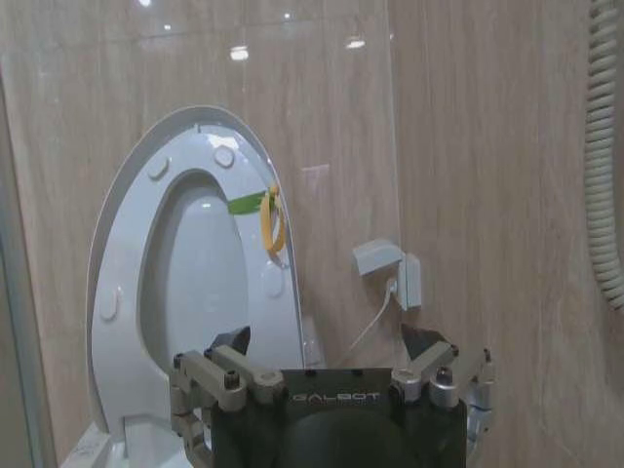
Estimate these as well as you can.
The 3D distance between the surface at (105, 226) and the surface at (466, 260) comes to 669 millimetres.
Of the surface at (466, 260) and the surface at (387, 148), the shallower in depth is the surface at (466, 260).
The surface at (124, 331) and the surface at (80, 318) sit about 480 millimetres from each other.
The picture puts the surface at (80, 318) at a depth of 898 millimetres.
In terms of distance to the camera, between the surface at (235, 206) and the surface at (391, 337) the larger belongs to the surface at (391, 337).
